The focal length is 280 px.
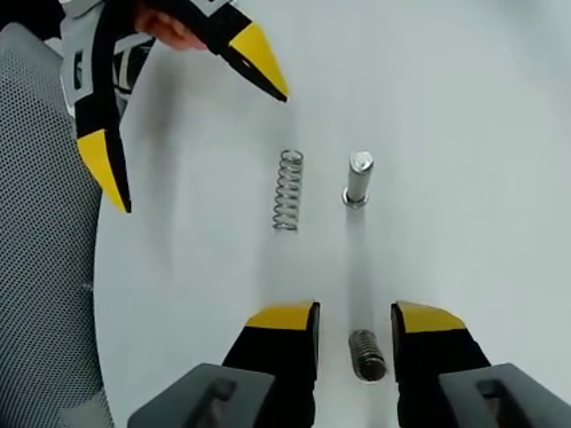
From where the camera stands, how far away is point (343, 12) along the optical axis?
24.5cm

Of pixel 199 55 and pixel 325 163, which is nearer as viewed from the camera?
pixel 325 163

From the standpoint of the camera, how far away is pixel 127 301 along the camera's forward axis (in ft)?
0.627

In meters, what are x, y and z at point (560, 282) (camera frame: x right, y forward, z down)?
(0.215, 0.143, 0.064)

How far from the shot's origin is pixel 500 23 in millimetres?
212

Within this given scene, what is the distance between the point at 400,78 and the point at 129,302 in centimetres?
29.2

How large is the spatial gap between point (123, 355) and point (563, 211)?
38.7cm

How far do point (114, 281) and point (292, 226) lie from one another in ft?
0.508

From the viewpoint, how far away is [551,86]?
0.606 feet

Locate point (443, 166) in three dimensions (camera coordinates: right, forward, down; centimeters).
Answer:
(11.7, 18.6, -3.5)

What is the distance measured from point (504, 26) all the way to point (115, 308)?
0.501 meters

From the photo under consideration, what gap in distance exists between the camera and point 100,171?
14.4 cm

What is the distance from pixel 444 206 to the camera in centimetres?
17.8

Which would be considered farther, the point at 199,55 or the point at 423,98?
the point at 199,55

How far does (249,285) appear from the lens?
18.3 centimetres

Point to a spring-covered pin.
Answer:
[367,355]

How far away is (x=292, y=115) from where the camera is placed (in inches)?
8.46
